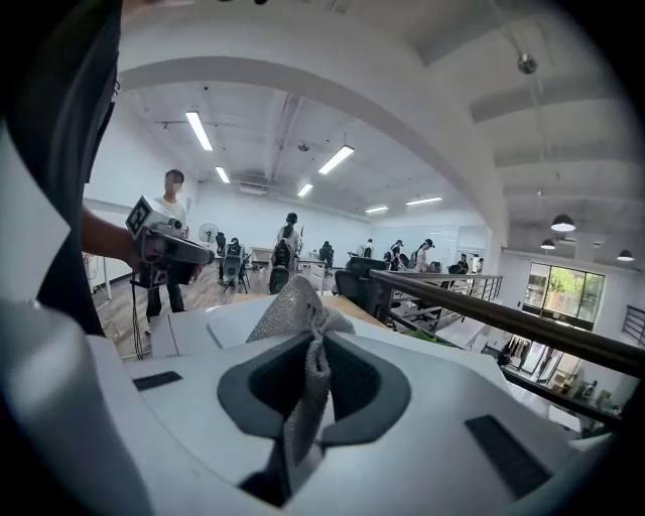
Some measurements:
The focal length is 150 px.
- distant one of pixel x=425, y=294, the cloth at x=296, y=311: Pixel x=425, y=294.
- distant one of pixel x=228, y=196, pixel x=449, y=156: Pixel x=228, y=196.
- distant one of pixel x=234, y=323, pixel x=257, y=172: Pixel x=257, y=172.
- distant one of pixel x=255, y=222, pixel x=219, y=129: Pixel x=255, y=222.
